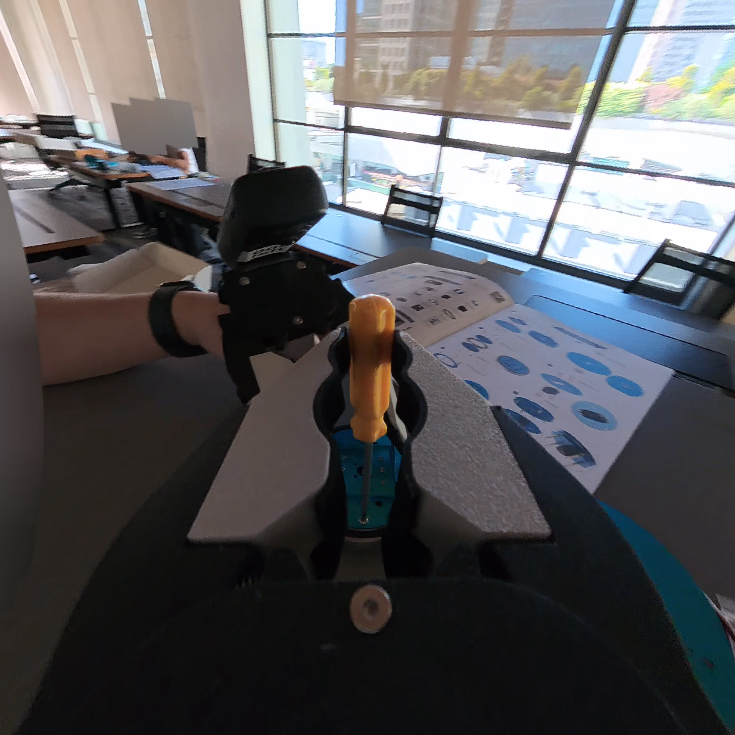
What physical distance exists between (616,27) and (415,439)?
3689 mm

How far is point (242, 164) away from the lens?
15.480ft

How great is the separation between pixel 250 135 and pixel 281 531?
5.473 m

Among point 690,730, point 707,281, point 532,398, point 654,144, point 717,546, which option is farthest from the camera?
point 654,144

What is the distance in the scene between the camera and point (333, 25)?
3.536 m

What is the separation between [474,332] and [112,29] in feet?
25.122

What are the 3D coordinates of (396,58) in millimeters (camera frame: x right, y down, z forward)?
(280, -2906, 3274)

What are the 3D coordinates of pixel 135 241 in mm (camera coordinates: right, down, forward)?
(-2576, -1398, 3935)

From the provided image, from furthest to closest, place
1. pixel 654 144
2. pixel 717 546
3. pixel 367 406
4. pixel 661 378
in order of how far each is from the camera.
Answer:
1. pixel 654 144
2. pixel 661 378
3. pixel 717 546
4. pixel 367 406

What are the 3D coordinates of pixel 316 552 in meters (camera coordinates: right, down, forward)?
(-0.030, 0.111, 0.208)

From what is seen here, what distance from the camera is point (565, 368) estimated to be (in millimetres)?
392

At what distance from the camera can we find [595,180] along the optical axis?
279.9 cm

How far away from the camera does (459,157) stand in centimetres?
335.1

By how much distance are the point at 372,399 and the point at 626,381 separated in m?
0.372

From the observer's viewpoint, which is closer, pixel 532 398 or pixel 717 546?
pixel 717 546

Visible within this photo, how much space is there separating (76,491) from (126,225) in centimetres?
526.5

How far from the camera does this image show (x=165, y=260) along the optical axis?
129.8cm

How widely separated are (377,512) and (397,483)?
150 mm

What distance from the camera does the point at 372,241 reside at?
210.1 cm

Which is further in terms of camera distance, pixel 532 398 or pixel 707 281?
pixel 707 281

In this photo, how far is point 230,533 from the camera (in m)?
0.065

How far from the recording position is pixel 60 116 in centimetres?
444.5

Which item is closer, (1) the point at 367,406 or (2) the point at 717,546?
(1) the point at 367,406
